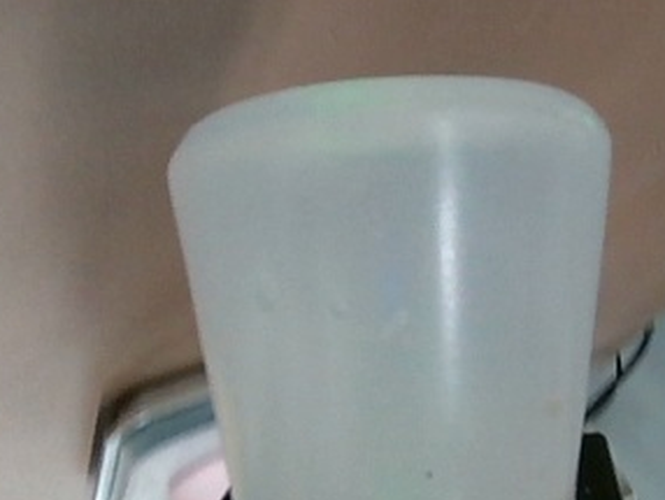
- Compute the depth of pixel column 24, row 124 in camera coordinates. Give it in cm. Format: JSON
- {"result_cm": 28.1}
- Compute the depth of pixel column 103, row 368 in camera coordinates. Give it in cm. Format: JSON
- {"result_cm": 45.1}
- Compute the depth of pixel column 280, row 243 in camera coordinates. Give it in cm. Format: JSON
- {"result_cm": 11.7}
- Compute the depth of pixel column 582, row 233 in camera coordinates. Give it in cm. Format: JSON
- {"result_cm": 12.3}
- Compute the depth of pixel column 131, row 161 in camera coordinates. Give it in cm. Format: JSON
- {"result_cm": 31.7}
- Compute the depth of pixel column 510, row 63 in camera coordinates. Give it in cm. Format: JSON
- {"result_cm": 36.8}
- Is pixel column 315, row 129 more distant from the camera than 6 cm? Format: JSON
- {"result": true}
